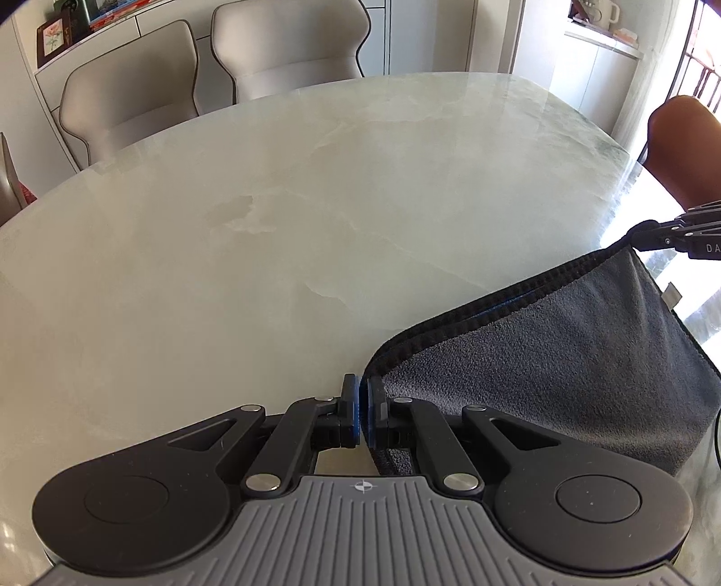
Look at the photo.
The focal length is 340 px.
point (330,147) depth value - 33.7 cm
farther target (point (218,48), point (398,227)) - point (218,48)
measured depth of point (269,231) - 27.0 cm
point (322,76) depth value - 85.6 cm
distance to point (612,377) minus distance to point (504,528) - 14.5 cm
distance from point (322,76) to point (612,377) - 104.3 cm
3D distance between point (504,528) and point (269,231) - 26.6 cm
